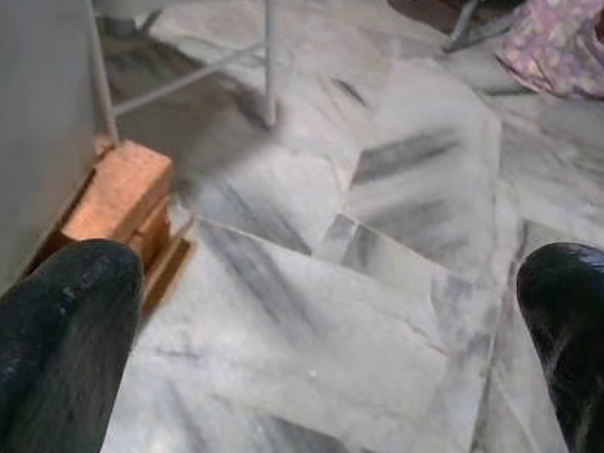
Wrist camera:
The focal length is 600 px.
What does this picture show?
Two dark gripper fingers are held over a grey and white marble floor, with reddish-orange blocks stacked at the left, thin metal legs behind them and a patterned pink cloth at the upper right.
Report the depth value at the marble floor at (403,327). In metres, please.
I'd say 1.071 m.
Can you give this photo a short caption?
Gripper above a marble floor
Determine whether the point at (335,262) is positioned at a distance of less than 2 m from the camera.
yes
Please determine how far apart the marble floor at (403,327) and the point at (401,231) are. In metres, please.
~0.231 m
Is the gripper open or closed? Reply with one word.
Open
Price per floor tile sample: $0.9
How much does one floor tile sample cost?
One floor tile sample costs $0.9.
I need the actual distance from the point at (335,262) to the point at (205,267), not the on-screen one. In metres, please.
I get 0.245 m.
